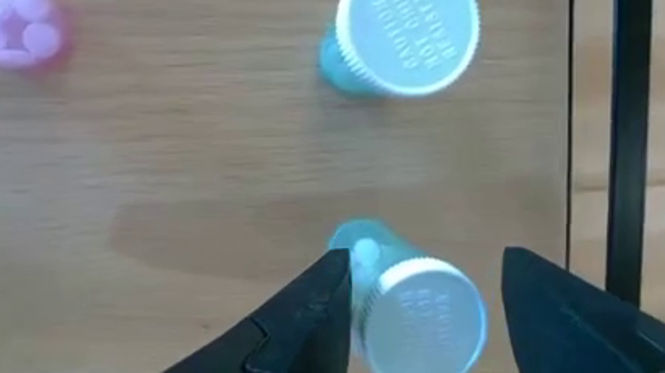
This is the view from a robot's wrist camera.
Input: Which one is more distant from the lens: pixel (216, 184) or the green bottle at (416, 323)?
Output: pixel (216, 184)
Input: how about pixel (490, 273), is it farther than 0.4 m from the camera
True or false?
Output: false
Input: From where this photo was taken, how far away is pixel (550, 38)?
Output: about 0.161 m
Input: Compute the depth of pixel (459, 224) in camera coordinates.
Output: about 0.165 m
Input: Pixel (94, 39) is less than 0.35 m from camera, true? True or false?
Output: true
